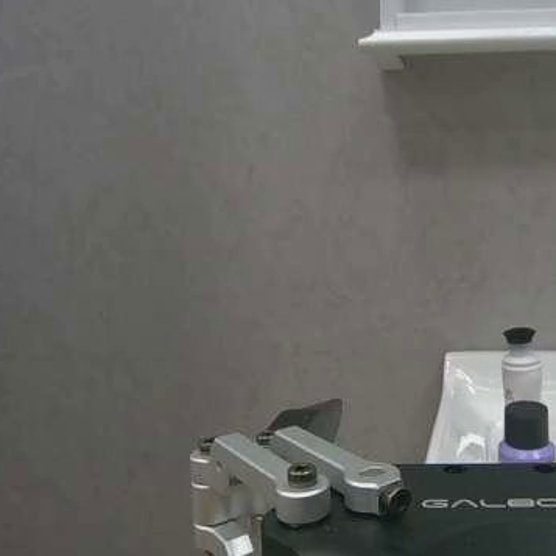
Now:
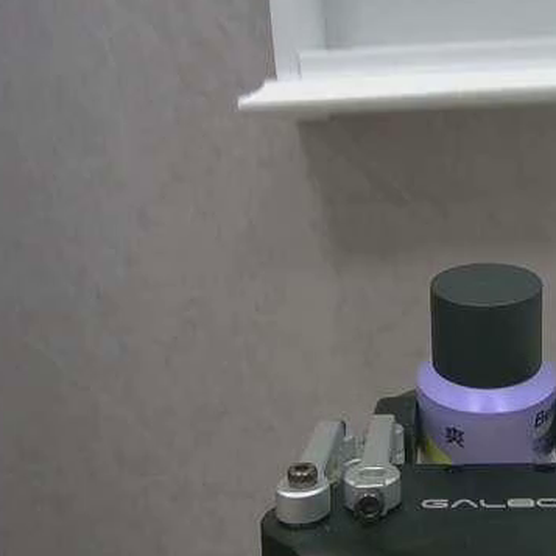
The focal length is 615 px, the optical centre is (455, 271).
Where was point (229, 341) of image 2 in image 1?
[320, 231]
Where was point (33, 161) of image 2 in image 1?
[187, 95]
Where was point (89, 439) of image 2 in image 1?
[208, 307]
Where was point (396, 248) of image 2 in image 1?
[446, 163]
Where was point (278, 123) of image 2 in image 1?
[366, 72]
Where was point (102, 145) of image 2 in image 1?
[238, 85]
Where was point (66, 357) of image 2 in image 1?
[197, 242]
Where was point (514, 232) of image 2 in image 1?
[531, 153]
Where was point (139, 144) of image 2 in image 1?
[265, 84]
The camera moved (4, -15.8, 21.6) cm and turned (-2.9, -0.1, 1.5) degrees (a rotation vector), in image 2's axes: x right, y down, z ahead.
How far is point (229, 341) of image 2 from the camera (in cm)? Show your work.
Match in image 1: (320, 231)
Lens distortion: small
With the camera's turn undone = (320, 231) rotated by (2.9, 0.1, -1.5) degrees = (319, 203)
Disparity in y = 203 - 341 = -138 px
Pixels from centre = 203 - 271 = -68 px
Depth = (focal length · move down - pixels from centre · move ahead) / disparity = (615 · (-15.8) - (-68) · 21.6) / (-138) = (-9717 - (-1468.8)) / (-138) = -8248.2 / (-138) = 59.8 cm
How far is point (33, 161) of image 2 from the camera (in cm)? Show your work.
Match in image 1: (187, 95)
Lens distortion: too large to triangulate
Depth ≈ 56.6 cm
